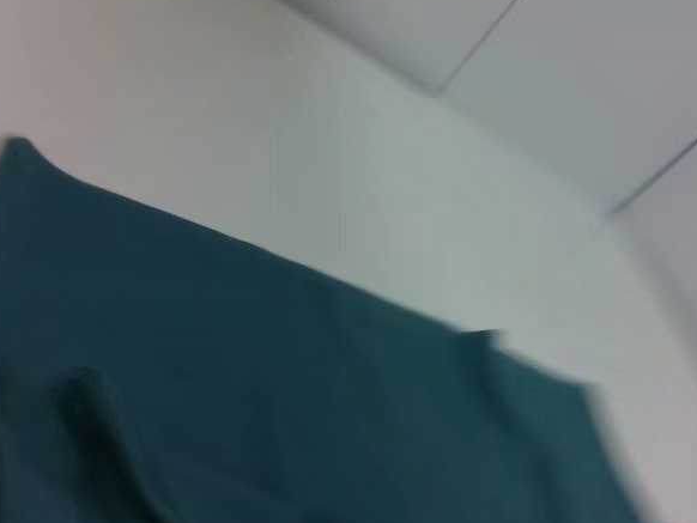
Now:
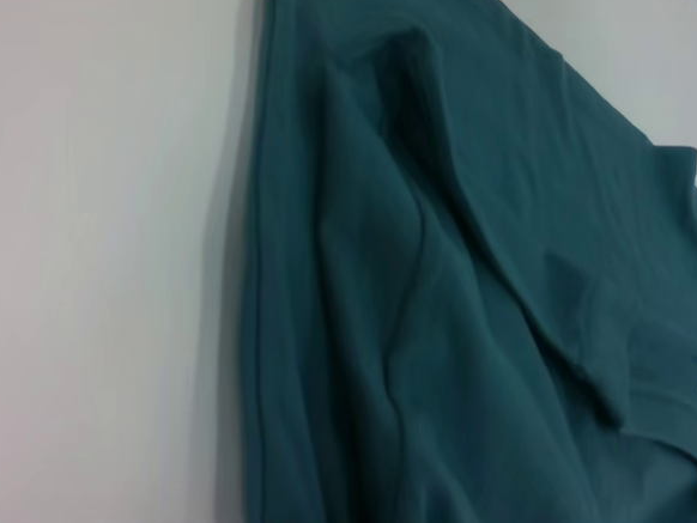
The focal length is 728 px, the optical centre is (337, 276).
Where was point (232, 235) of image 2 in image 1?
out of view
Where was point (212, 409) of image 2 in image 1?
out of view
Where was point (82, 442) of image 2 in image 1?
out of view
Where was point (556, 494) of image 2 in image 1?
out of view
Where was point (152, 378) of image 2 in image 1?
out of view
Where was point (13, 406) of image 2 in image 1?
out of view
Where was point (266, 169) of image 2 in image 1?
out of view
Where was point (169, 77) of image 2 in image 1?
out of view
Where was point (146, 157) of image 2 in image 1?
out of view
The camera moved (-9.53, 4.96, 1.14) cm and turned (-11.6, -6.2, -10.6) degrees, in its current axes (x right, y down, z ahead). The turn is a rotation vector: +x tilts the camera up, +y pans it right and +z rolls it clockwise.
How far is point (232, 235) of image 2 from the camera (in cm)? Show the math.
Same point in image 1: out of view, so can't triangulate
Depth by eye ≈ 22.4 cm
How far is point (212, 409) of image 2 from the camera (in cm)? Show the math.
Same point in image 1: out of view, so can't triangulate
Depth by eye ≈ 19.5 cm
